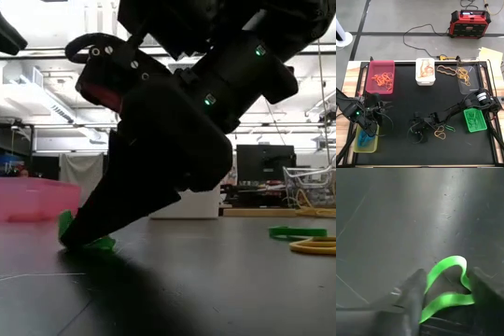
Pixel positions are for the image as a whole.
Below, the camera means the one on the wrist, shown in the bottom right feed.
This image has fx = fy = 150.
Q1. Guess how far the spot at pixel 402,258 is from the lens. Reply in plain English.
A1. It's 10cm away.

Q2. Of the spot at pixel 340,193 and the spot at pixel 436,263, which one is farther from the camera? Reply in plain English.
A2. The spot at pixel 340,193 is further.

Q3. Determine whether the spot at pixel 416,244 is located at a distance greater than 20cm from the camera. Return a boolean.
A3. False

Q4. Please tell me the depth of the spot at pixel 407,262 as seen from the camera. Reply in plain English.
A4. About 11cm.

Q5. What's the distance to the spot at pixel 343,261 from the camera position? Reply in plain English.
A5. It's about 11cm away.

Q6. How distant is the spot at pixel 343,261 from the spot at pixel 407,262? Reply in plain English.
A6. Approximately 4cm.

